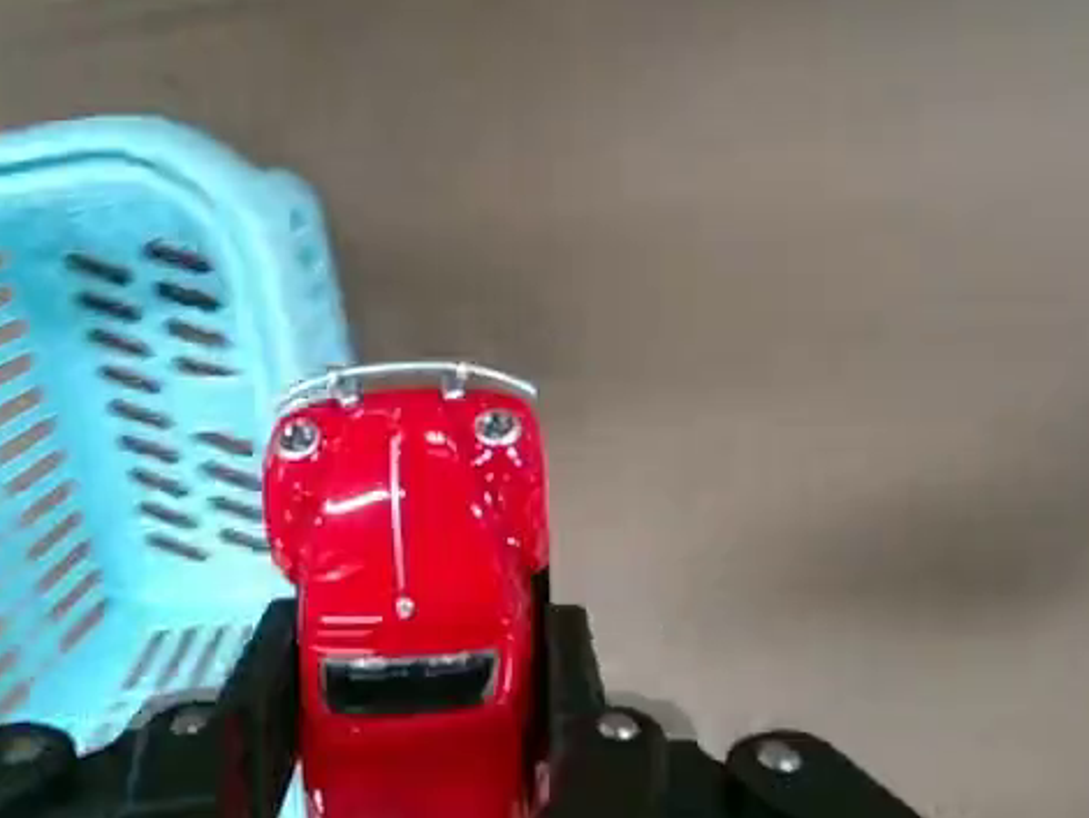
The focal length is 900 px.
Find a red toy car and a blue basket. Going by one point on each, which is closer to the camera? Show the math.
Red toy car: pixel (406, 483), depth ~ 13.5 cm
Blue basket: pixel (19, 344), depth ~ 47.9 cm
Compare the depths: 13.5 < 47.9
Closer to the camera: red toy car
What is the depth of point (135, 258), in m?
0.49
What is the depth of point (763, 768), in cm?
9.9
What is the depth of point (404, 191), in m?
0.47
